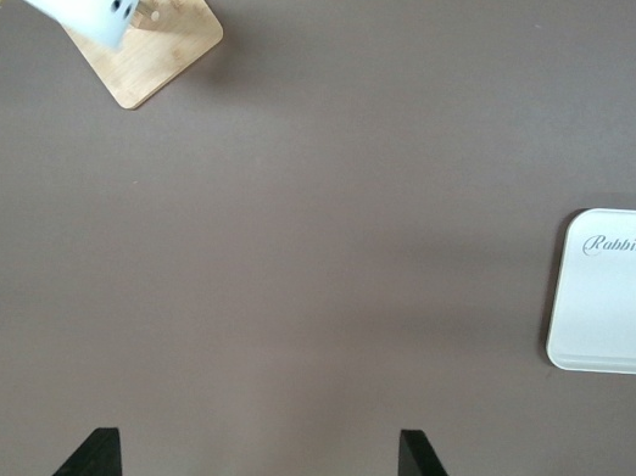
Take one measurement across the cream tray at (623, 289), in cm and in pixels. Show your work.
True size ≈ 22.5 cm
Edges: (609, 373), (617, 210)
Size in the image = √((617 - 609)² + (373 - 210)²) = 163 px
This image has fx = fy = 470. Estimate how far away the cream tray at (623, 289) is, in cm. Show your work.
Distance = focal length · true size / size in the image = 470 · 22.5 / 163 = 64.9 cm
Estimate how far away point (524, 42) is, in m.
0.566
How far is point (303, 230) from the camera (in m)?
0.628
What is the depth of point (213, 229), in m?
0.633
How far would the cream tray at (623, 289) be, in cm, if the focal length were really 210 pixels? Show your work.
Distance = focal length · true size / size in the image = 210 · 22.5 / 163 = 29.0 cm
